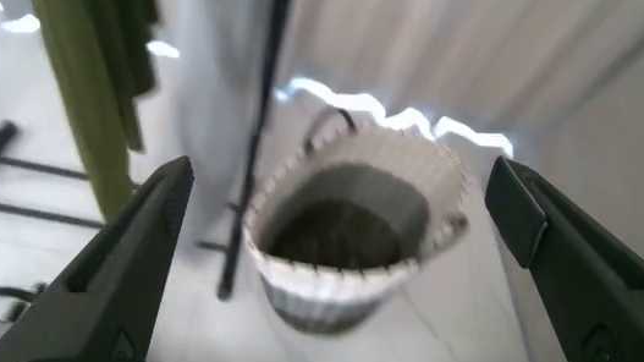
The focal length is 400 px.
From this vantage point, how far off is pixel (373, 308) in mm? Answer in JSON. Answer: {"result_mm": 898}
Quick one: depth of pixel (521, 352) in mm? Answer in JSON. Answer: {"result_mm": 1178}
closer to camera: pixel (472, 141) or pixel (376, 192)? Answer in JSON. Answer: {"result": "pixel (376, 192)"}
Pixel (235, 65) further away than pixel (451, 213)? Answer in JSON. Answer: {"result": false}
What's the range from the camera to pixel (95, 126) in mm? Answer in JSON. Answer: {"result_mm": 548}
